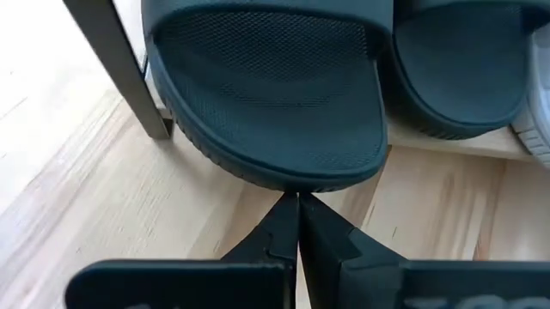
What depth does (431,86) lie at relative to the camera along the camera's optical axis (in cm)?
12.8

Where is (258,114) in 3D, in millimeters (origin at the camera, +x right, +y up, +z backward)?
(-7, 15, -101)

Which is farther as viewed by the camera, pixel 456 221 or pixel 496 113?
pixel 456 221

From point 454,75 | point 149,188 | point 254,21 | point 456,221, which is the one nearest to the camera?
point 254,21

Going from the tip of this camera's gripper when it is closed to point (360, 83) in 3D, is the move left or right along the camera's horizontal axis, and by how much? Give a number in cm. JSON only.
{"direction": "right", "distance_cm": 2.4}

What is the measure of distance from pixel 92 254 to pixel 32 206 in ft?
0.127

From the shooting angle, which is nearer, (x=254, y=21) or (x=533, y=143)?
(x=254, y=21)

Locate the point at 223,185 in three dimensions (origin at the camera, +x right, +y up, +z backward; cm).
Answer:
(-3.2, -1.7, -16.6)

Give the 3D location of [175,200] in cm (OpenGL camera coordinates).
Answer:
(-5.7, -2.5, -15.8)

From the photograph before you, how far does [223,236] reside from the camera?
160 mm

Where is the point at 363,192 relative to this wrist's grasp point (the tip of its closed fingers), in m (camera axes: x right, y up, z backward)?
(0.049, -0.005, -0.078)

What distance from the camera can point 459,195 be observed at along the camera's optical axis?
0.680ft

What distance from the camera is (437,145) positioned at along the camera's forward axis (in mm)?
152

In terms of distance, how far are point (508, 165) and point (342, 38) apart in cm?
20.8

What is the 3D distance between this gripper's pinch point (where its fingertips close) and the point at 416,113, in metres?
0.072

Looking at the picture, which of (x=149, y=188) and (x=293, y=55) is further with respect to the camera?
(x=149, y=188)

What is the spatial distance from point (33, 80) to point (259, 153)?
0.148 metres

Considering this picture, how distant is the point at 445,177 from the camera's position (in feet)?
0.681

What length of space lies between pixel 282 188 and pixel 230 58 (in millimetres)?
50

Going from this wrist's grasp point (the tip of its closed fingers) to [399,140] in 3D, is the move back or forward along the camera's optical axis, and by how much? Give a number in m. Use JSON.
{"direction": "forward", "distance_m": 0.038}

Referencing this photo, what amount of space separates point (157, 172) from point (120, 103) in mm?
47

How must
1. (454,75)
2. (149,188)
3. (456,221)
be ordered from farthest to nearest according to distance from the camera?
1. (456,221)
2. (149,188)
3. (454,75)

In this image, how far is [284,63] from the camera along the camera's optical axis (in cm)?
10.5

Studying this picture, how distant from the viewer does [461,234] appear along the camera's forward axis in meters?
0.200

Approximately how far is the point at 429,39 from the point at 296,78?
73 mm

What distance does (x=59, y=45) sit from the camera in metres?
0.160

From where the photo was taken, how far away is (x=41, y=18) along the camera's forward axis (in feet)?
0.528
